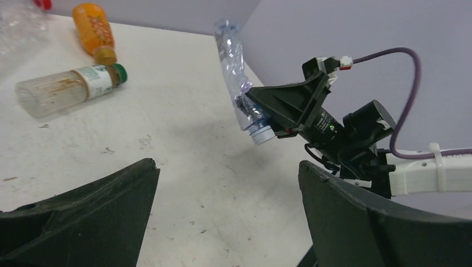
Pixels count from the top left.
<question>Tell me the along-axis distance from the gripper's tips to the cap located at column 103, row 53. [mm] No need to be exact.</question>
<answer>339</answer>
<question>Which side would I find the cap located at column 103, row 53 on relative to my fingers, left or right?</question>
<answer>left</answer>
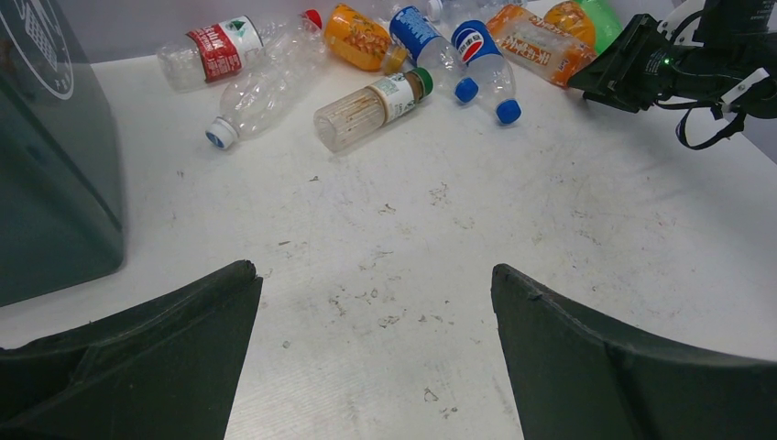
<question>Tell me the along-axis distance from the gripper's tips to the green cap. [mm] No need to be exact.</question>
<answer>414</answer>
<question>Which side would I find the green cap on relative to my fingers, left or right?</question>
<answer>right</answer>
